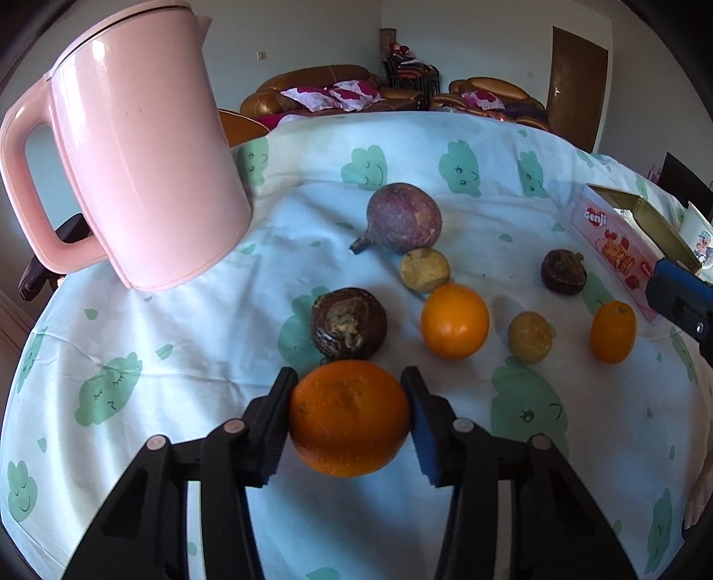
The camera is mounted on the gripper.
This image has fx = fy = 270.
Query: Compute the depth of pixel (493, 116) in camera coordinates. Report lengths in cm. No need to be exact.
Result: I'd say 155 cm.
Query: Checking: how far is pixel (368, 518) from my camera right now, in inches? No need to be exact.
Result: Estimated at 3 in.
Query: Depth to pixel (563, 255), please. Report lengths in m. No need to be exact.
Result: About 0.15 m from the camera.
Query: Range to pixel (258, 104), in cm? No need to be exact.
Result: Approximately 176 cm.
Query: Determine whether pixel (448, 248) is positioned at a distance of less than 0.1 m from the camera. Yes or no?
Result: no
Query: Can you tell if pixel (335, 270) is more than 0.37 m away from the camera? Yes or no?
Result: no
